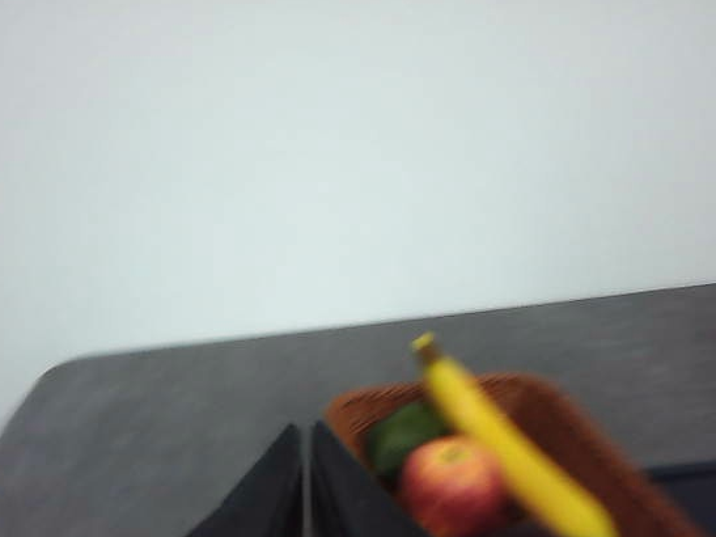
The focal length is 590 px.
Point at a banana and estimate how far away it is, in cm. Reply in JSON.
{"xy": [556, 500], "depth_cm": 39.1}
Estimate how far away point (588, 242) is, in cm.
78.8
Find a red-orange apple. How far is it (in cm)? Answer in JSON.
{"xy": [452, 493], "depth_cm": 37.9}
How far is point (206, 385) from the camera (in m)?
0.676
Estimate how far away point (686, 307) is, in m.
0.773
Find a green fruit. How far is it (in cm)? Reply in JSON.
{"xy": [415, 425], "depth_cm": 45.8}
